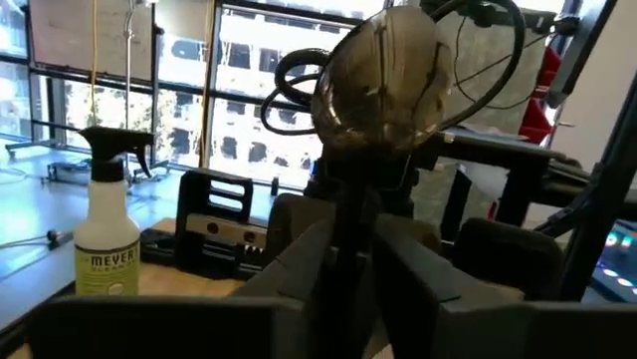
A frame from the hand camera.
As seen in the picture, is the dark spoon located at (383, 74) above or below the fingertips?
above
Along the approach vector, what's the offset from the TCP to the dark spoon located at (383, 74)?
approx. 9 millimeters
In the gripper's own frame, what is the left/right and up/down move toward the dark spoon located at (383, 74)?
right by 9 millimeters / up by 53 millimeters
